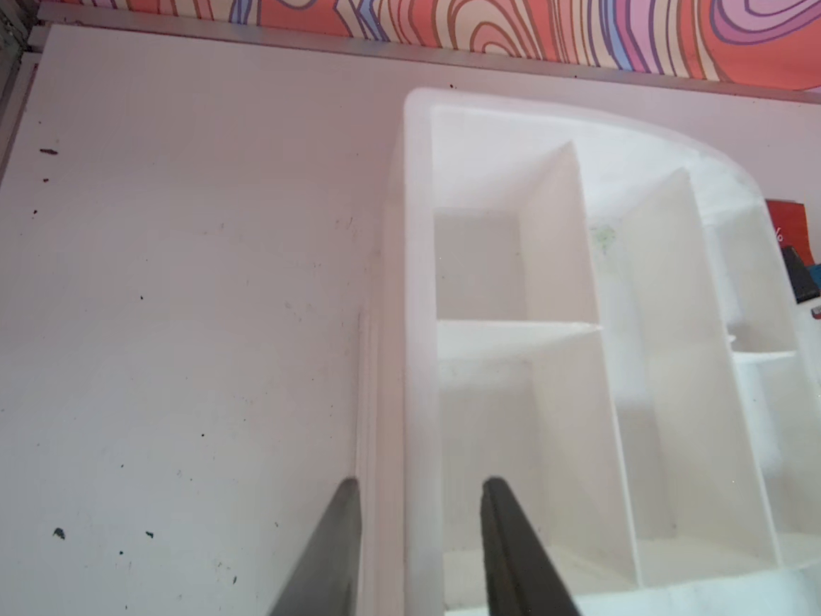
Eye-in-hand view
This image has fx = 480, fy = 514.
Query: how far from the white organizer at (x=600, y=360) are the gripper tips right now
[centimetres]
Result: roughly 8.3 centimetres
